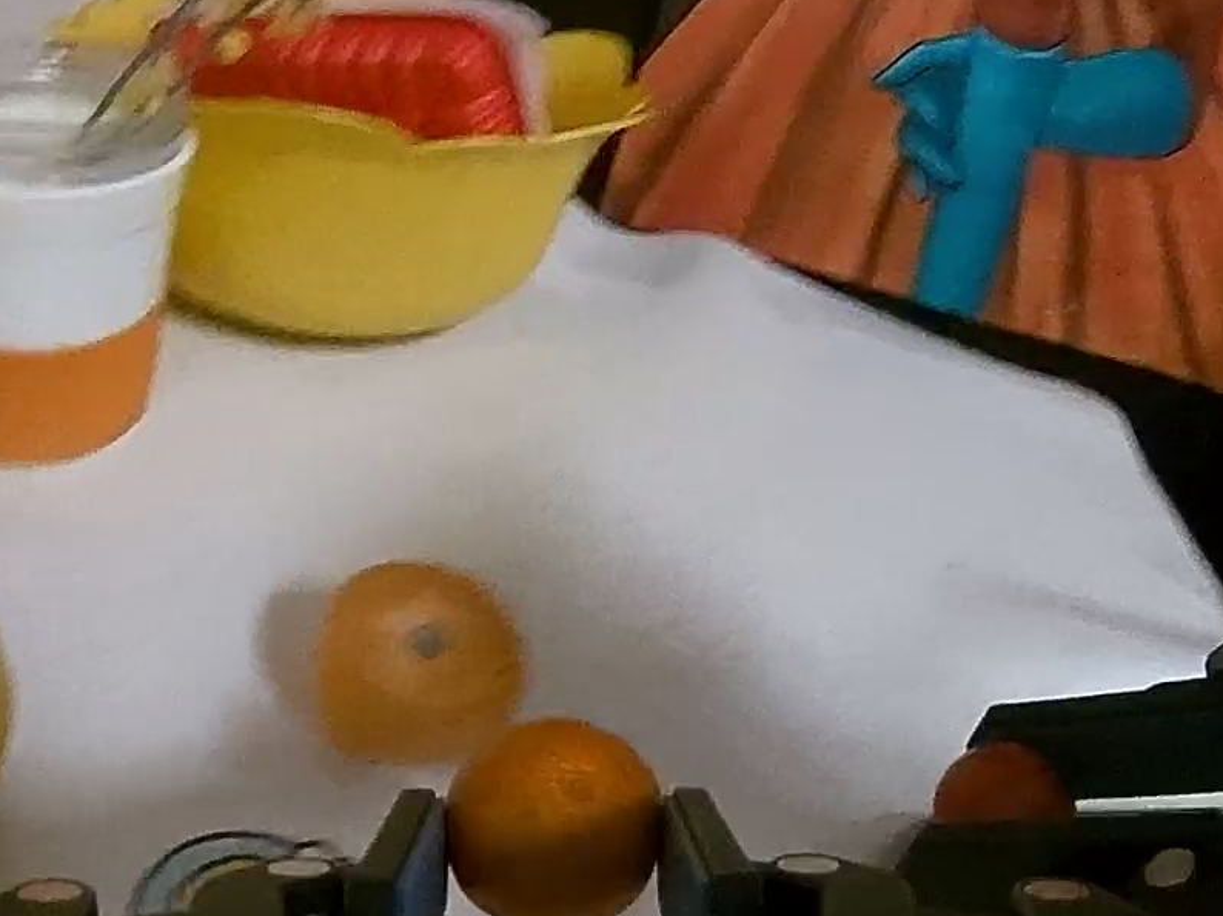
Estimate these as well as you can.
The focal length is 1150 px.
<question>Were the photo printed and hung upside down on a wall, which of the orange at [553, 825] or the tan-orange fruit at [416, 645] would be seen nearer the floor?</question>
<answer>The tan-orange fruit</answer>
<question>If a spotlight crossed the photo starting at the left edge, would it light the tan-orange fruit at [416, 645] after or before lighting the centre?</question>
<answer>Before</answer>
